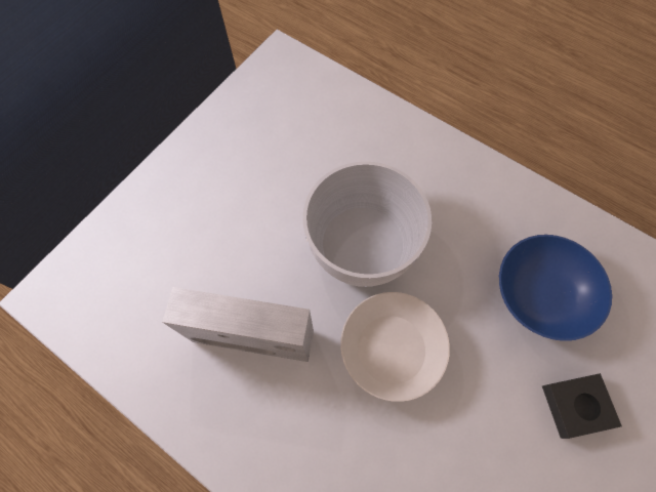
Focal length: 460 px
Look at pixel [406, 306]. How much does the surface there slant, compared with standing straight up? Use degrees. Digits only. 32
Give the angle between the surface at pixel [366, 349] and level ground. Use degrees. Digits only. 0
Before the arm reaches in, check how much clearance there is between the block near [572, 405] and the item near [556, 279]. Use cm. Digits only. 4.7
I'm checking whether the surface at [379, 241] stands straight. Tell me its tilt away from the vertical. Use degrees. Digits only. 90
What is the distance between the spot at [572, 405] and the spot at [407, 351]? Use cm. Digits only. 20.3
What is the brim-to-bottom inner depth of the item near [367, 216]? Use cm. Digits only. 8.9
